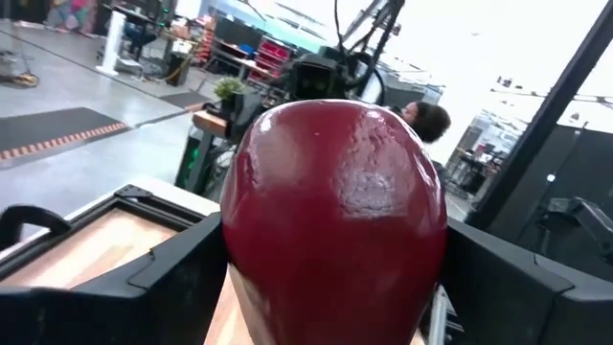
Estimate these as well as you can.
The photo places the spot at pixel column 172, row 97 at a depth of 4.88 meters.
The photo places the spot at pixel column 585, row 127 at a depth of 2.47 meters.
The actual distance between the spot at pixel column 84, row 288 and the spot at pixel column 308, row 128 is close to 0.06 meters.
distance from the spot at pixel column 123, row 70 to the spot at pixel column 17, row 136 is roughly 3.00 meters
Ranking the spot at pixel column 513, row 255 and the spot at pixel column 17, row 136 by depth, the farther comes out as the spot at pixel column 17, row 136.
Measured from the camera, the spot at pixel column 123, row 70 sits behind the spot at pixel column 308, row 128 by 4.77 meters.
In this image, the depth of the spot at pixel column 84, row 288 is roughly 0.06 meters.
